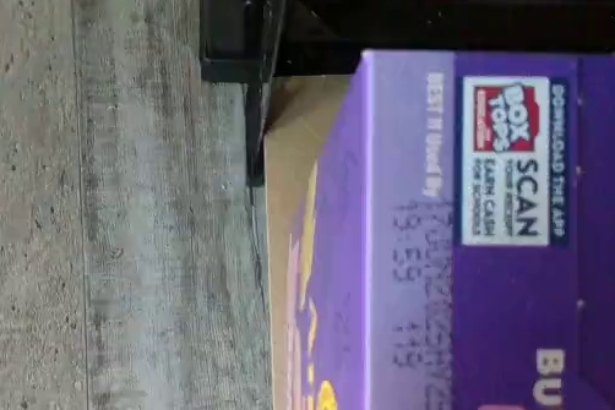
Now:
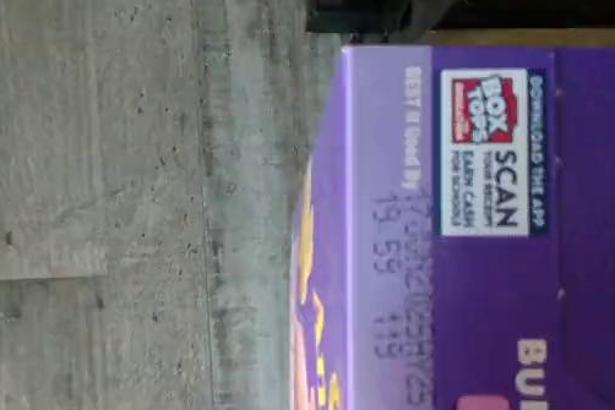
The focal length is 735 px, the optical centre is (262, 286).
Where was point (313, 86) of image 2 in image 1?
[211, 140]
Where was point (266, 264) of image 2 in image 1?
[156, 341]
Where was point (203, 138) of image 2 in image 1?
[86, 198]
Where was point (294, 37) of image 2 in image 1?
[190, 87]
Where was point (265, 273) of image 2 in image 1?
[155, 351]
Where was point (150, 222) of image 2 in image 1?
[21, 292]
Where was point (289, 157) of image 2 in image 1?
[185, 218]
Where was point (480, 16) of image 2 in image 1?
hidden
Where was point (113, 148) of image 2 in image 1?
out of view
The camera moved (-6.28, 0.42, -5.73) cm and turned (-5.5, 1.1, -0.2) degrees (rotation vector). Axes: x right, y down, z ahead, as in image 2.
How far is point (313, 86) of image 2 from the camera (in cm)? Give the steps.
In image 1: (211, 140)
Lens distortion: small
Without the rotation = (211, 140) rotated by (5.5, -1.1, 0.2) degrees = (196, 65)
Disparity in x = 196 - 313 = -117 px
Pixels from centre = 196 - 262 = -66 px
Depth = (focal length * move right - pixels from centre * move ahead) / disparity = (735 * (-6.28) - (-66) * (-5.73)) / (-117) = (-4615.8 - 378.18) / (-117) = -4993.98 / (-117) = 42.7 cm
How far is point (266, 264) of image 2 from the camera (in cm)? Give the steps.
In image 1: (156, 341)
Lens distortion: small
Without the rotation = (156, 341) rotated by (5.5, -1.1, 0.2) degrees = (142, 270)
Disparity in x = 142 - 266 = -124 px
Pixels from centre = 142 - 262 = -120 px
Depth = (focal length * move right - pixels from centre * move ahead) / disparity = (735 * (-6.28) - (-120) * (-5.73)) / (-124) = (-4615.8 - 687.6) / (-124) = -5303.4 / (-124) = 42.8 cm
